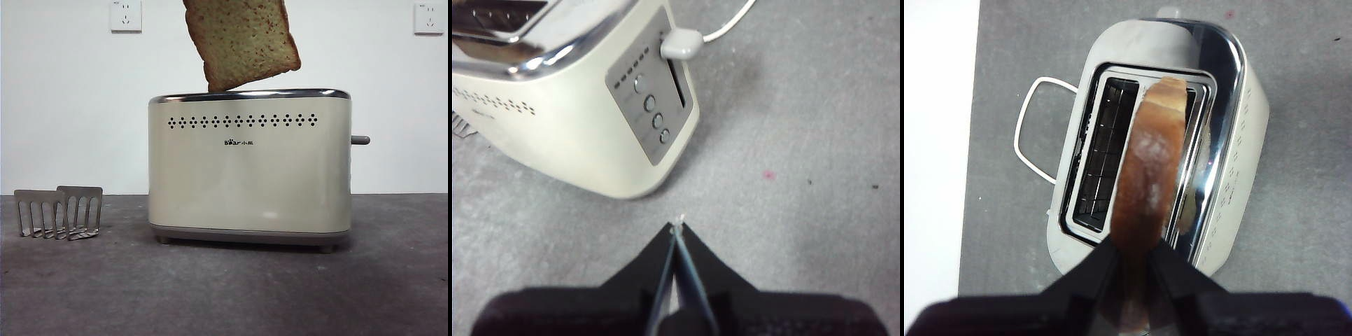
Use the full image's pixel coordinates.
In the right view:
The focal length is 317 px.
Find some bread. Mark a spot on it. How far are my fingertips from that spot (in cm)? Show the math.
Where the fingertips would meet: at (1133, 232), depth ~ 13.3 cm
Bread: at (1149, 168), depth ~ 9.2 cm
Ahead = object depth - fingertip depth = 9.2 - 13.3 = -4.1 cm
Right of the fingertips ~ 0.5 cm
Down from the fingertips ~ -2.7 cm
Straight-line distance = sqrt(ahead**2 + right**2 + down**2) = sqrt((-4.1)**2 + 0.5**2 + (-2.7)**2) = 4.9 cm
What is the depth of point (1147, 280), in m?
0.100
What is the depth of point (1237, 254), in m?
0.402
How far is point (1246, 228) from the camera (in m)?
0.399
